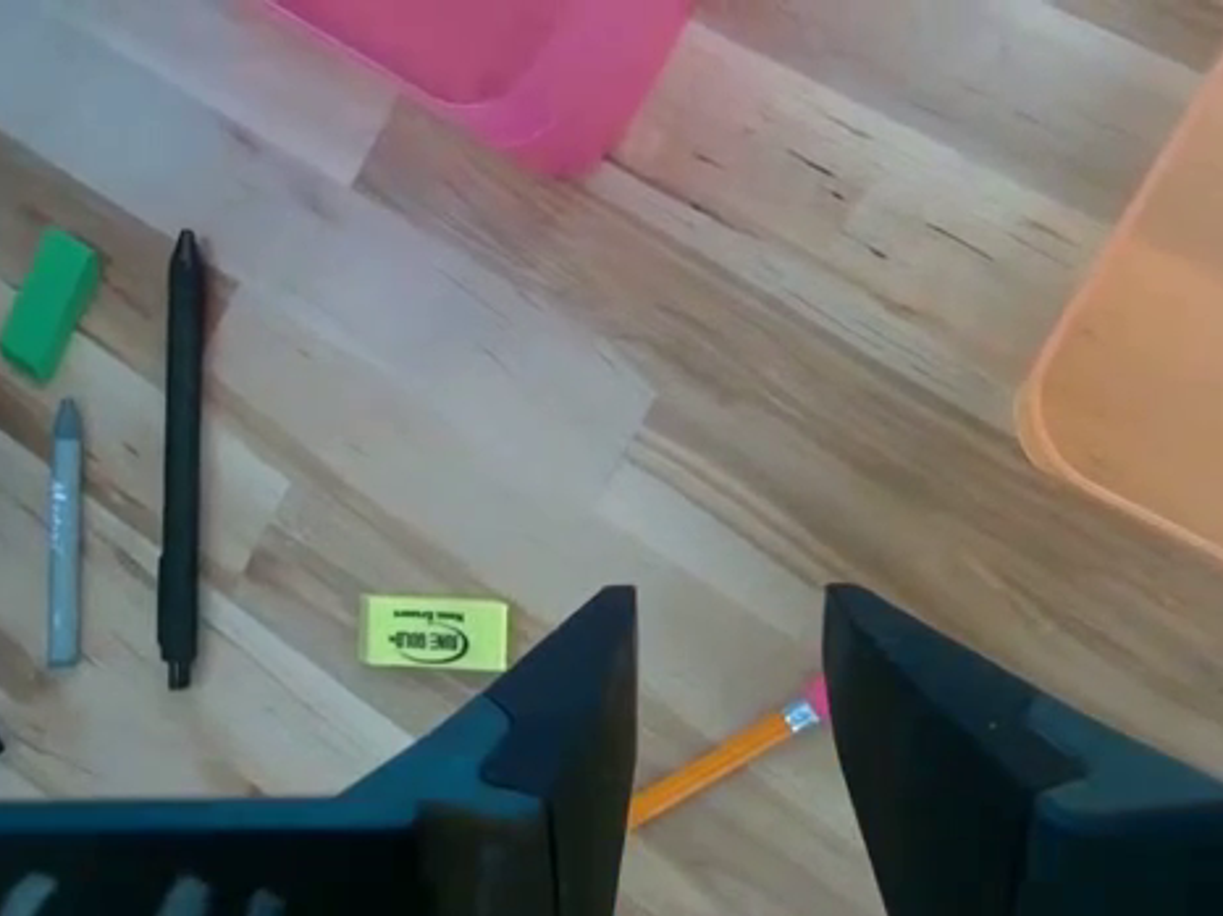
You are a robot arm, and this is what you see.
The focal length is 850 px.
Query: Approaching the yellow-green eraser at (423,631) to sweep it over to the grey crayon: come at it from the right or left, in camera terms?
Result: right
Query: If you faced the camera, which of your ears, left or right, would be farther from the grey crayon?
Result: left
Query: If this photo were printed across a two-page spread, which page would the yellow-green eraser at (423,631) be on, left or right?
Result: left
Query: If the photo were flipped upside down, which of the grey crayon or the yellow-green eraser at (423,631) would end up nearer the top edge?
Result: the yellow-green eraser
